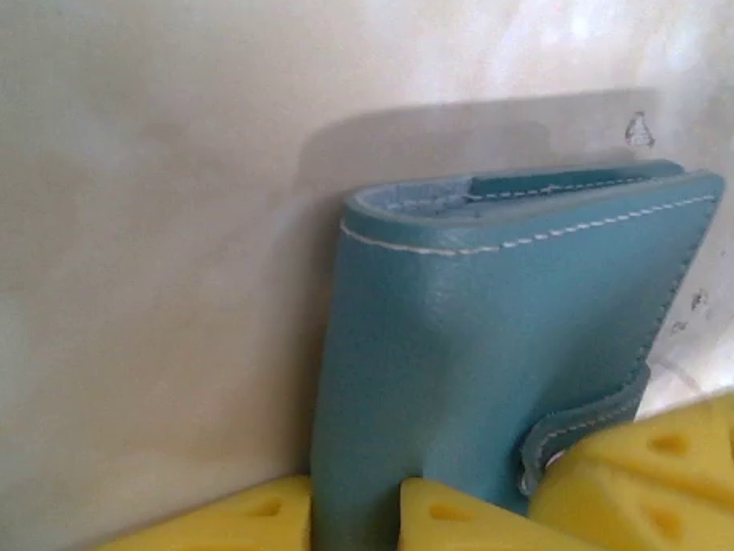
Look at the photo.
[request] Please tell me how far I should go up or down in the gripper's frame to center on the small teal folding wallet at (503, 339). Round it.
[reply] Up by 3 centimeters.
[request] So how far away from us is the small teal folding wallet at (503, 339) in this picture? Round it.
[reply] Around 8 centimeters.
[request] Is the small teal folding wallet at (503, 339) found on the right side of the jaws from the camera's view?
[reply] Yep.
